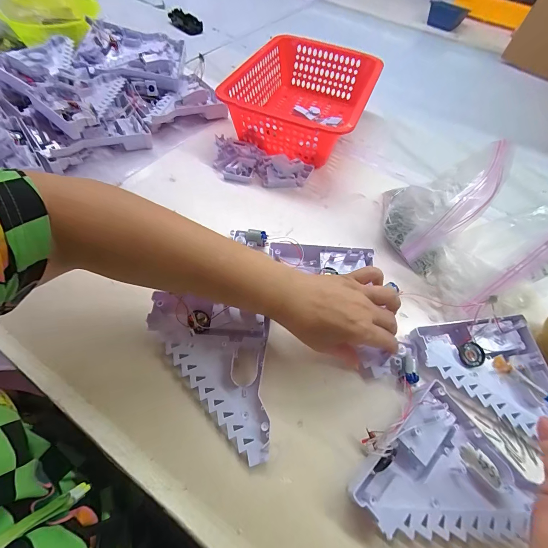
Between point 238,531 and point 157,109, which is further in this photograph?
point 157,109

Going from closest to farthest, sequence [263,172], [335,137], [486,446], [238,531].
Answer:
1. [238,531]
2. [486,446]
3. [335,137]
4. [263,172]

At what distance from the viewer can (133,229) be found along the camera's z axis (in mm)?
239

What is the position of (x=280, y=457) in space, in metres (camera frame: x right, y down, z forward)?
(0.006, 0.173, 0.273)

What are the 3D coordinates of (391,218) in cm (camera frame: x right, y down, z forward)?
(16.9, -7.9, 41.6)

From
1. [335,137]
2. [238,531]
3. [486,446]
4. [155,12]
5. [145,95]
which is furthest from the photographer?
[155,12]

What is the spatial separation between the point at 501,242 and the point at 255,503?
38.4 centimetres

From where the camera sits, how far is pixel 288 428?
287 millimetres

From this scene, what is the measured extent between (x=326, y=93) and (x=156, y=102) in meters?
0.354

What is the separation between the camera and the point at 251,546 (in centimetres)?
23.7

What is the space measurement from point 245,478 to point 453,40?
4.198ft

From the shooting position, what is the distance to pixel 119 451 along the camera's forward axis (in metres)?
0.265

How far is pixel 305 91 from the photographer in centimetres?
63.8

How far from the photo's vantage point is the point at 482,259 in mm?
355

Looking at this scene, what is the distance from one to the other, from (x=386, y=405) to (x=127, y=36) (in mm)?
804

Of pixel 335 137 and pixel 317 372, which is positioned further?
pixel 335 137

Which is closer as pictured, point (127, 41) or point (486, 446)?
point (486, 446)

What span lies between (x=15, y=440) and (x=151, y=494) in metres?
0.115

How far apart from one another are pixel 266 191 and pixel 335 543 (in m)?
0.428

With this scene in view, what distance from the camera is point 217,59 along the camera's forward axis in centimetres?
78.2

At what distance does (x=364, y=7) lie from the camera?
1158mm

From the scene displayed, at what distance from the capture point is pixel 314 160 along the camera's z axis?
49.2 centimetres

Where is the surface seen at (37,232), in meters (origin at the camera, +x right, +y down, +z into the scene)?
(-0.172, -0.030, 0.211)
